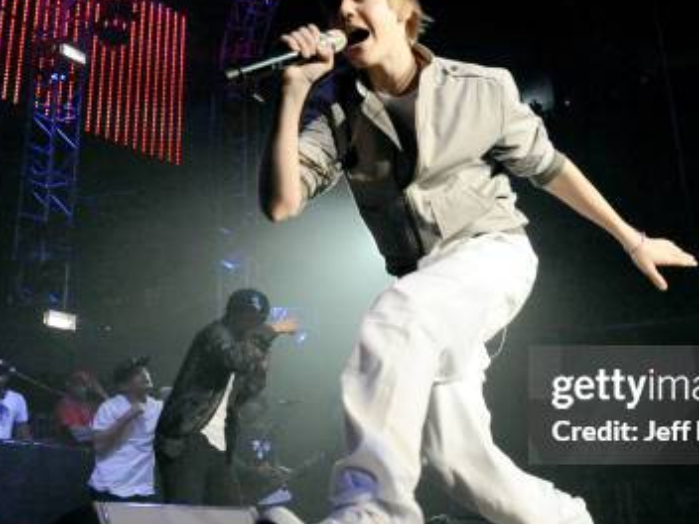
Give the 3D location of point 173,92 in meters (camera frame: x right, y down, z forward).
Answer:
(-2.65, -2.57, 13.37)

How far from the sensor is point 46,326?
31.7ft

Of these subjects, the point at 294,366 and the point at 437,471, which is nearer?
the point at 437,471

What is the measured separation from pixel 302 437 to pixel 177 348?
2064 millimetres

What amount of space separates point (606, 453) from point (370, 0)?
7949 millimetres

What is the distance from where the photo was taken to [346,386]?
5.26 ft

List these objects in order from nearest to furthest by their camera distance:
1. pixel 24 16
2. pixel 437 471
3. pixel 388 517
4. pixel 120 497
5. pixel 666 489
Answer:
pixel 388 517
pixel 437 471
pixel 120 497
pixel 666 489
pixel 24 16

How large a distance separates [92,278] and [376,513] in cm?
1133

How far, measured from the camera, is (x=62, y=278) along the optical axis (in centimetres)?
1000

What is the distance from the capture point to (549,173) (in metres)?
2.22

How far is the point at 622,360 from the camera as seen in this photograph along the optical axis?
956 cm

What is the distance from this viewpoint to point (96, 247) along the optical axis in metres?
12.3

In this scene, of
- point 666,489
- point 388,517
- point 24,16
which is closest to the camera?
point 388,517

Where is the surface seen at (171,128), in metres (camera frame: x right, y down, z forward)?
(-2.68, -2.03, 13.36)

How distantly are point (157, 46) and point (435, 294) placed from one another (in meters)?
12.1

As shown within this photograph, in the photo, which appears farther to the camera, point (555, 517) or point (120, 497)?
point (120, 497)

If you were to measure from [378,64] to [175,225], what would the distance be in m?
11.4

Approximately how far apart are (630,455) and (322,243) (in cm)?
521

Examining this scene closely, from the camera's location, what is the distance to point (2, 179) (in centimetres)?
1119

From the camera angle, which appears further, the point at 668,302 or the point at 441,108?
the point at 668,302

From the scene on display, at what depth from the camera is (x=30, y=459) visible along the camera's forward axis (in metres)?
5.69

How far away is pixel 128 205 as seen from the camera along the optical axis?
41.7 feet

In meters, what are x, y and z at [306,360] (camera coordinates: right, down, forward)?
(-0.56, 1.31, 11.49)
